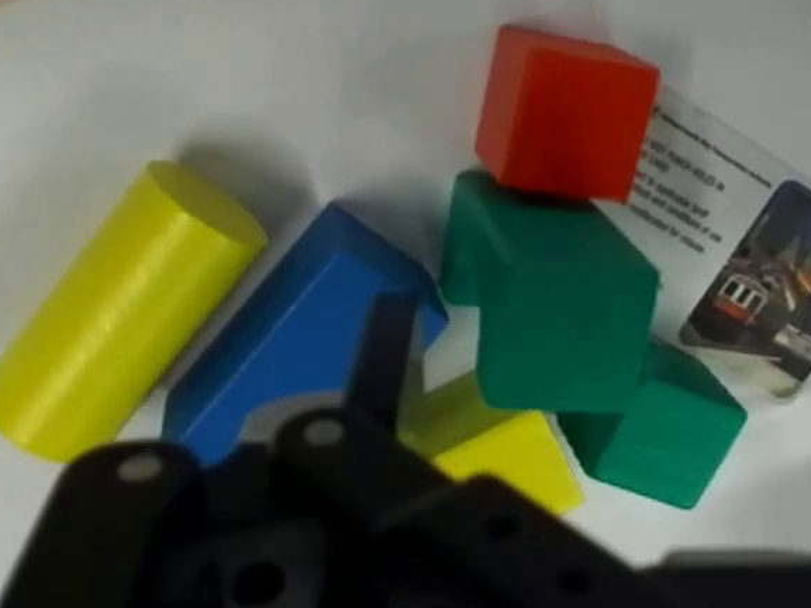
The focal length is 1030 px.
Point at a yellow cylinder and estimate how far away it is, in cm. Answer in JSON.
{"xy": [121, 310], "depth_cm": 20.0}
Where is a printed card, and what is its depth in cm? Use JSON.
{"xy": [790, 289], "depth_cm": 26.6}
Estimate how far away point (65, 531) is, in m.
0.097
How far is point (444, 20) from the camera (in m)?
0.227
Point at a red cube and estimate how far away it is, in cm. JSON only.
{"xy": [570, 117], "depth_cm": 21.0}
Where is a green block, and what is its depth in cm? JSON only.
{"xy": [568, 315], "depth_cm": 18.7}
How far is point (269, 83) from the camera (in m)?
0.223
